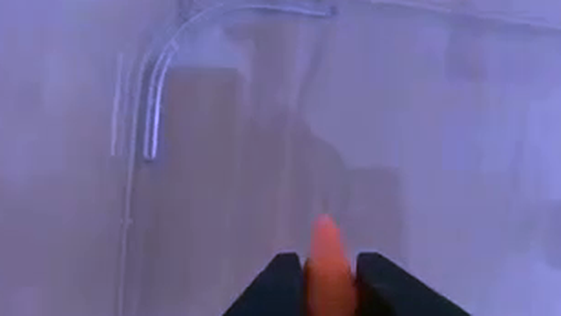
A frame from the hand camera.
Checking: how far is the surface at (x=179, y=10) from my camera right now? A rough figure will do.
About 0.14 m
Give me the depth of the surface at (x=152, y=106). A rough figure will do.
About 0.14 m
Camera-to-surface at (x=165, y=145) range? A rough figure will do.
About 0.14 m
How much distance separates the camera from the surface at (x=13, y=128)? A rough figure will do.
About 0.13 m
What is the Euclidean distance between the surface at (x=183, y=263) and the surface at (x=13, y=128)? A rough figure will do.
About 0.05 m
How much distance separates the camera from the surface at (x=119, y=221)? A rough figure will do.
About 0.14 m
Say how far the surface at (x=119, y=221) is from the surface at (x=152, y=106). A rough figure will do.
About 0.03 m
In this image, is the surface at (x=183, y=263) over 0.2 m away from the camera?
No
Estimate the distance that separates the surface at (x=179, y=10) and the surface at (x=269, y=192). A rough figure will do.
About 0.05 m
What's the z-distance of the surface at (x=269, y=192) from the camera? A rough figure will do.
About 0.14 m
